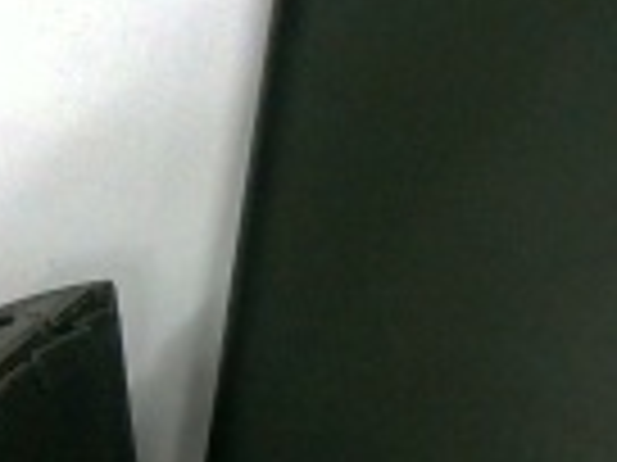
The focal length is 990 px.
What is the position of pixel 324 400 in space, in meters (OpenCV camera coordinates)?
(0.002, 0.016, 0.091)

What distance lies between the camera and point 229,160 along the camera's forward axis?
0.105 meters

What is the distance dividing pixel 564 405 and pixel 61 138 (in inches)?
2.32

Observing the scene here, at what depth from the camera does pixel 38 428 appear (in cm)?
7.8

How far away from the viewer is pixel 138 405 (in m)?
0.099

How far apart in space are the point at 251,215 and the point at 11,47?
3.5cm

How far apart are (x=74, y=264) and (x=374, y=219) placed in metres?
0.032

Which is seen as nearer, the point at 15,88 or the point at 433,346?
the point at 433,346

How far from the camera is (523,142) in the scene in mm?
93

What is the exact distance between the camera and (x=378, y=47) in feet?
0.322

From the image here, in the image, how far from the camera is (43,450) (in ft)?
0.256

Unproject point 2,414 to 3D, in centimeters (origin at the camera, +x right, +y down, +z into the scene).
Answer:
(-2.1, 1.3, 7.4)

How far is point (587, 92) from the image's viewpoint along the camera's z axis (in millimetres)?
93

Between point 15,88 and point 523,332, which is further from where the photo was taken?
point 15,88

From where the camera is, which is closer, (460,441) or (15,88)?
(460,441)

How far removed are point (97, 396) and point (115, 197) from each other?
0.091 feet

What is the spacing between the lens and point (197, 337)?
0.101 m

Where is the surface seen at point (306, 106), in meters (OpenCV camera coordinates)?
(0.000, -0.012, 0.098)

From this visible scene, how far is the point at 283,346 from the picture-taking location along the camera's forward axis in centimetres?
9.3

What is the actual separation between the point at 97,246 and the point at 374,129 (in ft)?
0.101
